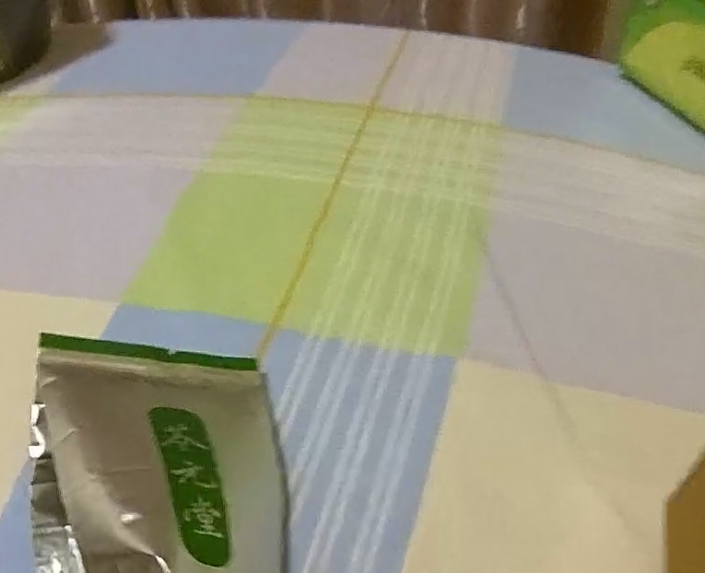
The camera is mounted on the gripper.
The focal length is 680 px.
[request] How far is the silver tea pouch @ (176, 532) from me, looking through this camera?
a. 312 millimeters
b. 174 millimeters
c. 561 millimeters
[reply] b.
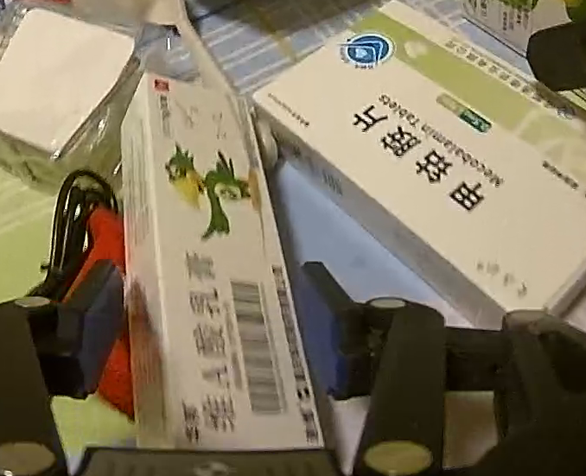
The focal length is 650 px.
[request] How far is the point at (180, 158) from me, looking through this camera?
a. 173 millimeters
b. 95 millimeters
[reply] a.
